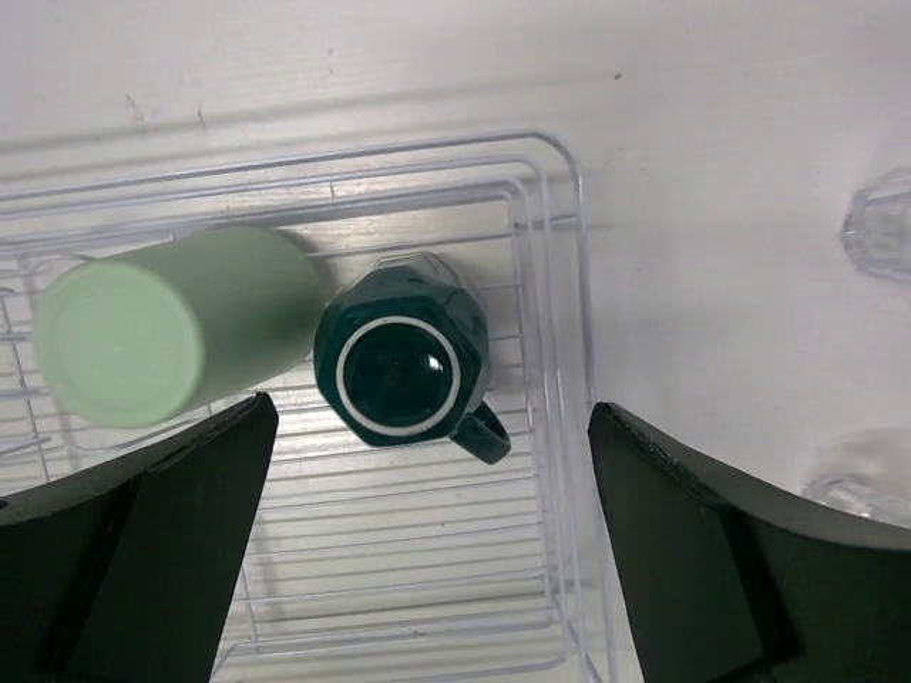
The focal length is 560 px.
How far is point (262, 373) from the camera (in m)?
0.26
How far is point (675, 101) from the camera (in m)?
0.32
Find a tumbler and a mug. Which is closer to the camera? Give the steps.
Tumbler: pixel (171, 326), depth ~ 18.8 cm
Mug: pixel (409, 367), depth ~ 20.9 cm
Compare the depths: 18.8 < 20.9
Closer to the camera: tumbler
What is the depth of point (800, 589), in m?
0.06
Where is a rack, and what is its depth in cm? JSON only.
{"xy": [560, 427], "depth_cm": 35.5}
